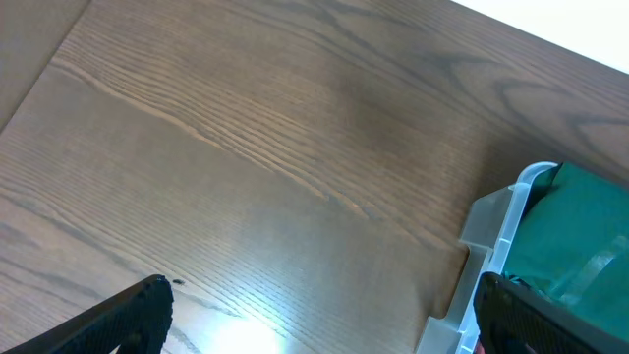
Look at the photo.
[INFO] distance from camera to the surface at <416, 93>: 18.0 in
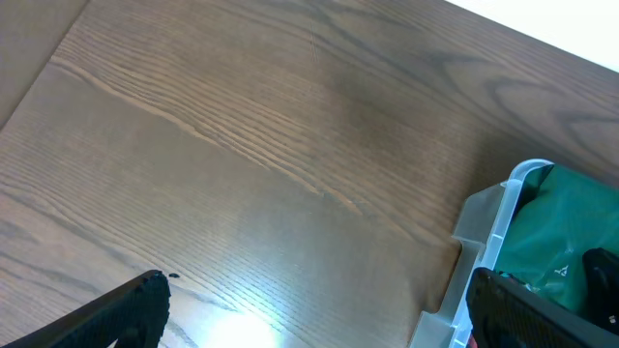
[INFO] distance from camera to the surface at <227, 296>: 16.3 in
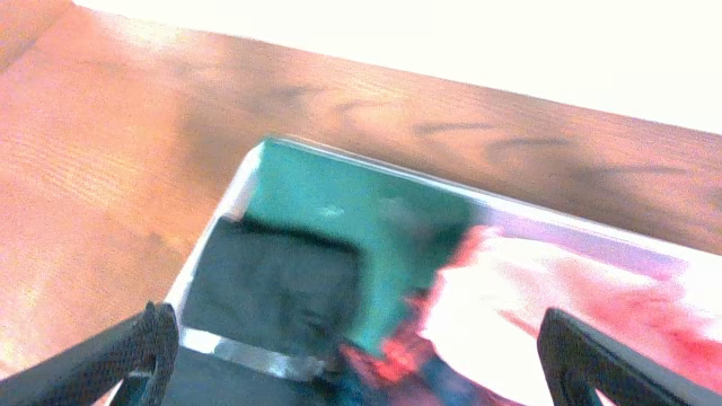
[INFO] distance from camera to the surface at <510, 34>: 16.7 in
